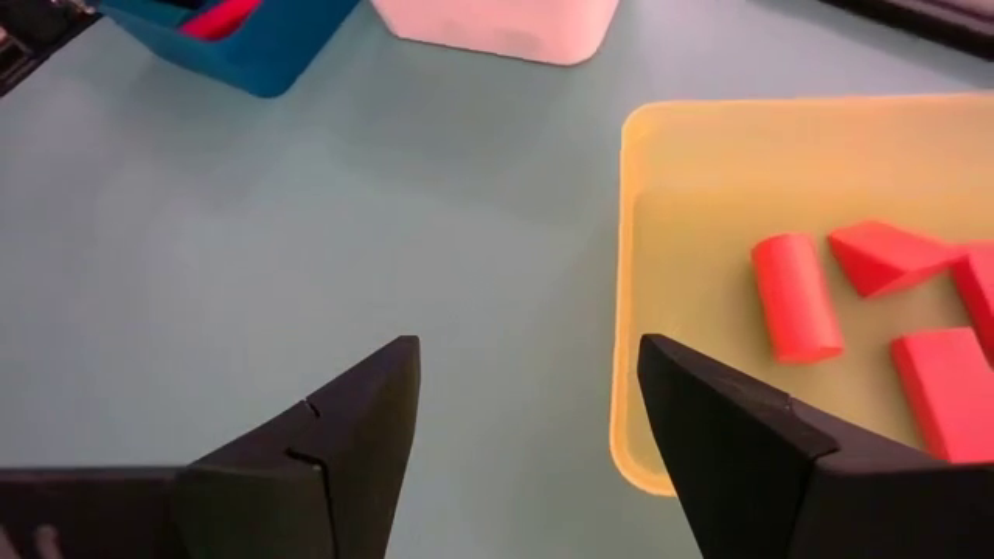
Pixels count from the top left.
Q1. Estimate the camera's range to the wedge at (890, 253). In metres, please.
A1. 0.249 metres

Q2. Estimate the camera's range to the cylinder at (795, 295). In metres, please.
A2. 0.250 metres

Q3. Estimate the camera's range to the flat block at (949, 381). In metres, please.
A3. 0.233 metres

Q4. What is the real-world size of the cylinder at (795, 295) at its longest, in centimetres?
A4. 6.5 centimetres

